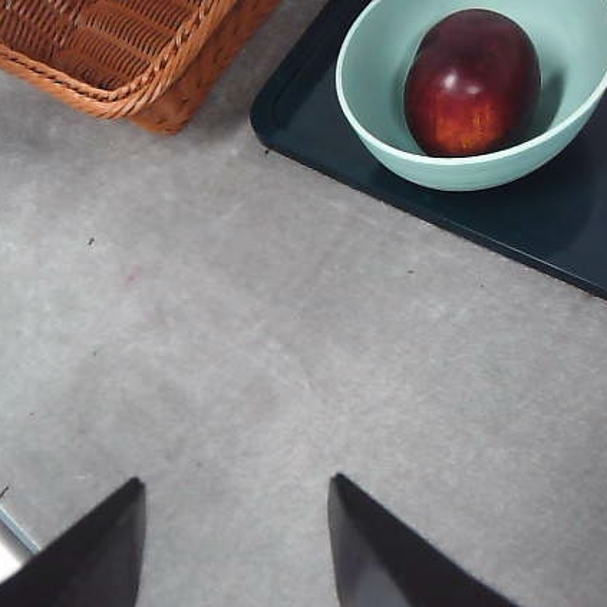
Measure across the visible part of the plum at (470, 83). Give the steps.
Actual size ≈ 5.7 cm
Opposite edges: (406, 83), (538, 83)
Size in the image = 538 − 406 = 132 px
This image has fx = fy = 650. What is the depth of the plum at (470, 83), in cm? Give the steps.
Depth = focal length × actual size / size in the image = 650 × 5.7 / 132 = 28.1 cm
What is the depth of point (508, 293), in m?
0.304
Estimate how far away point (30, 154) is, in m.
0.458
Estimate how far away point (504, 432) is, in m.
0.283
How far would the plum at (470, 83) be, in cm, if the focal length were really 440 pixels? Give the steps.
Depth = focal length × actual size / size in the image = 440 × 5.7 / 132 = 19.0 cm
